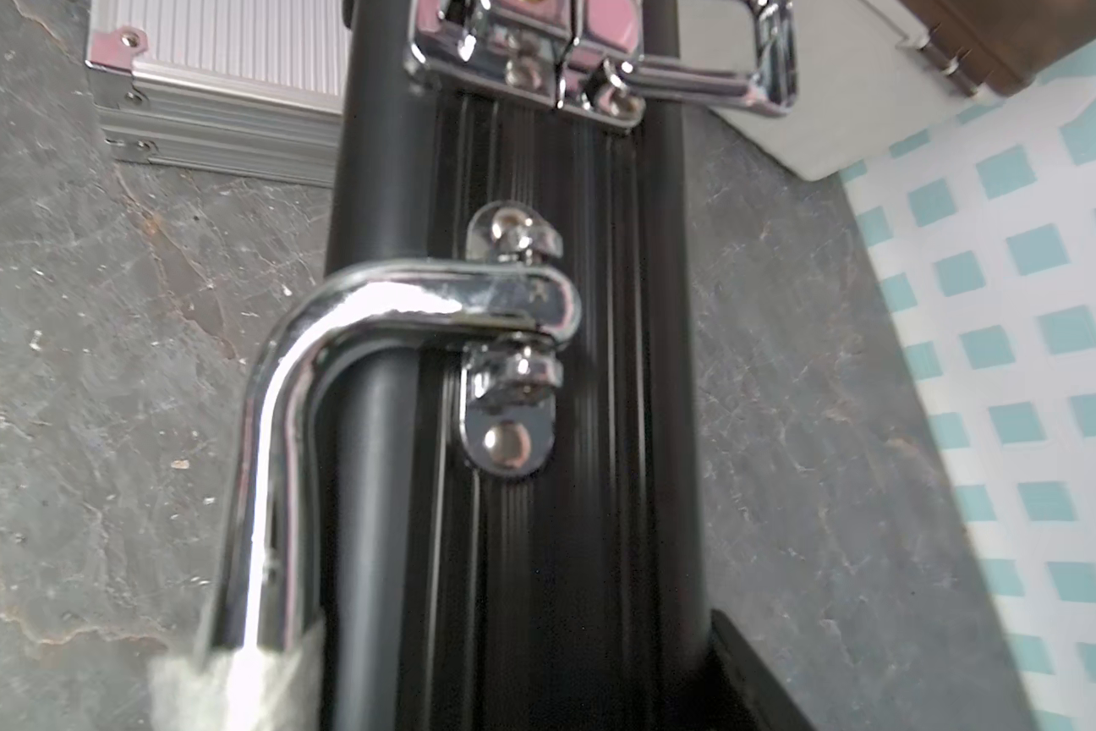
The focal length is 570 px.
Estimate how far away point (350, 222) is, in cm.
8.5
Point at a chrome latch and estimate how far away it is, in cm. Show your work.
Pixel: (530, 28)
Edge pixels: (411, 10), (794, 55)
Span in pixels = sqrt((794 - 411)^2 + (55 - 10)^2) = 386 px
Real span: about 6.2 cm
Distance from the camera = focal length * real span / span in pixels = 570 * 6.2 / 386 = 9.2 cm
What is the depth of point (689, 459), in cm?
8.3
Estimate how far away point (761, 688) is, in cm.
7.1
